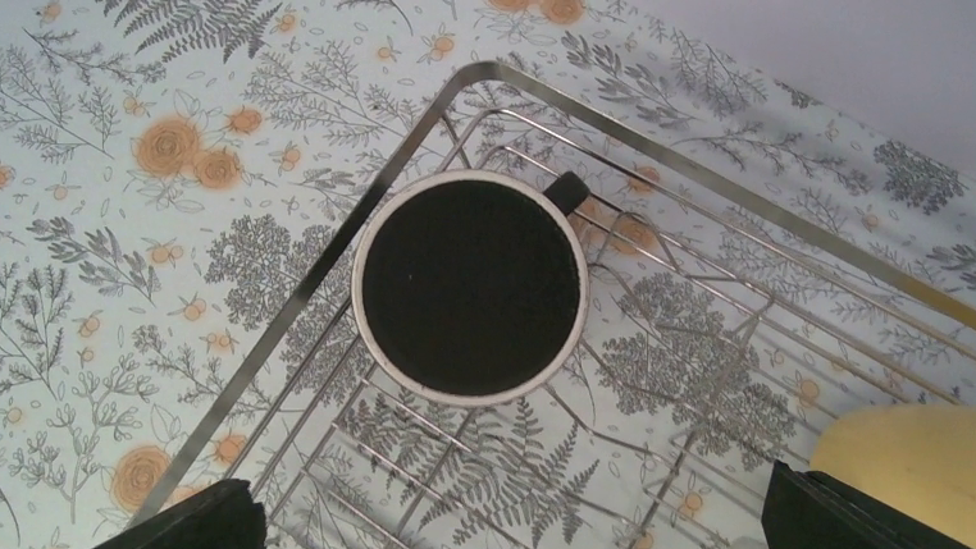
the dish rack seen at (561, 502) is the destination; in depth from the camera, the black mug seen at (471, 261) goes farther
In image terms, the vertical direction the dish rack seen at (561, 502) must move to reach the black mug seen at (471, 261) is up.
